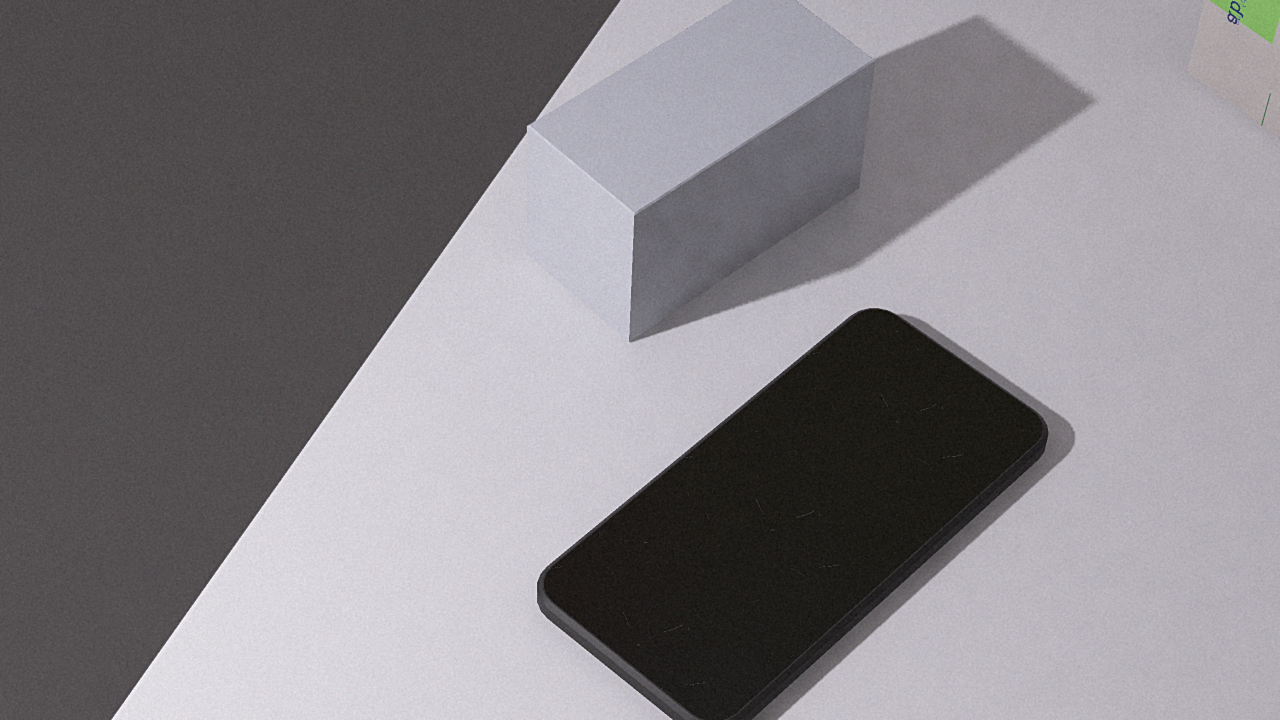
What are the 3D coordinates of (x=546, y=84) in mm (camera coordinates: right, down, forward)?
(-65, -192, 2029)

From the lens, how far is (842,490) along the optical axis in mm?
856

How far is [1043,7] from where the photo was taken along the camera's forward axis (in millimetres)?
1004

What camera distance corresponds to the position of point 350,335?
1876mm

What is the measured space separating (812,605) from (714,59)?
179 mm

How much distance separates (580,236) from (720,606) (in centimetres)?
13.1

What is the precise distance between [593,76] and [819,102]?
110 millimetres

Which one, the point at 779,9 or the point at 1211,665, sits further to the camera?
the point at 779,9

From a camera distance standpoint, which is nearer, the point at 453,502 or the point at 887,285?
the point at 453,502

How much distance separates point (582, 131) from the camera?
877 mm

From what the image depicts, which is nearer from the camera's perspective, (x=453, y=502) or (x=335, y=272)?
(x=453, y=502)

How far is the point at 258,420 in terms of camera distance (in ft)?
6.000

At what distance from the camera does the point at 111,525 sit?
1.773m

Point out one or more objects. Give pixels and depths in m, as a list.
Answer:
- phone [791, 519]: 0.848 m

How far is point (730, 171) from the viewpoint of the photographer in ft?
2.888

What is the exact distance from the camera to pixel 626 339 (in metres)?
0.901

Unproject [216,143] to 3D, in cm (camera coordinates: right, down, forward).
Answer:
(-28.9, -14.8, 198.3)

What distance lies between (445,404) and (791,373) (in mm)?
105
